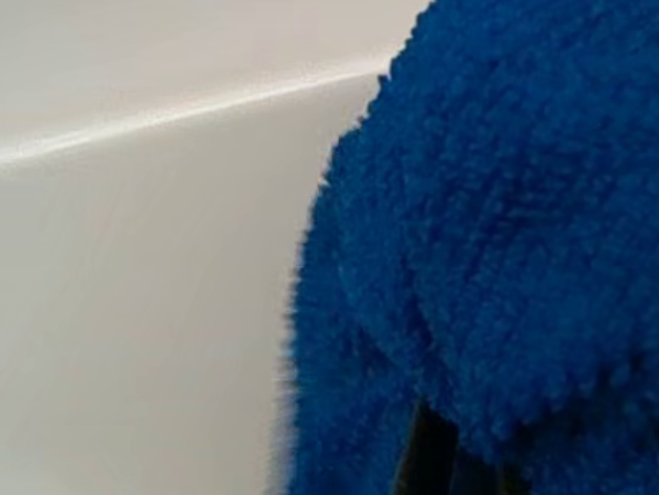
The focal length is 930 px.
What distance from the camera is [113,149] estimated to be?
0.607ft

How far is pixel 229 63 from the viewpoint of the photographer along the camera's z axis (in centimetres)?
18.9

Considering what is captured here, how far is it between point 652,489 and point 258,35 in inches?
5.33

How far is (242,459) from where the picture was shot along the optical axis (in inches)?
8.04

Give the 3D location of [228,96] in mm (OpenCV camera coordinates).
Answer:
(-18, -28, 182)

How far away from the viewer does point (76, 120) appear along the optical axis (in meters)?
0.196

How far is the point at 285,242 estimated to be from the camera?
0.174m

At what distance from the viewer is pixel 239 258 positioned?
17.7 cm

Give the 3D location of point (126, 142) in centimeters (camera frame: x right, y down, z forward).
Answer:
(-3.7, -1.9, 18.5)

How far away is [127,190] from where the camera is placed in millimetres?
176

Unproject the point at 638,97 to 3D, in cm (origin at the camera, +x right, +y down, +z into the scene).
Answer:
(2.9, -1.4, 8.6)

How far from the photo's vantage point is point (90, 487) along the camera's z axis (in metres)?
0.214

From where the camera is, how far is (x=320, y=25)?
18.6 centimetres
